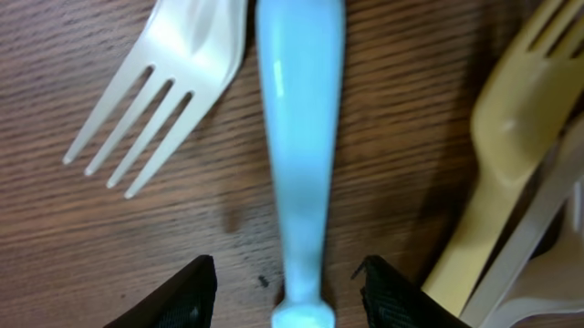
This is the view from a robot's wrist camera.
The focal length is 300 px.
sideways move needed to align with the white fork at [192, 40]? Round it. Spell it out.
Three centimetres to the left.
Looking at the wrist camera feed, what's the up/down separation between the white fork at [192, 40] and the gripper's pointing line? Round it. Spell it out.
Seven centimetres up.
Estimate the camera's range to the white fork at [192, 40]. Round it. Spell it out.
Eight centimetres.
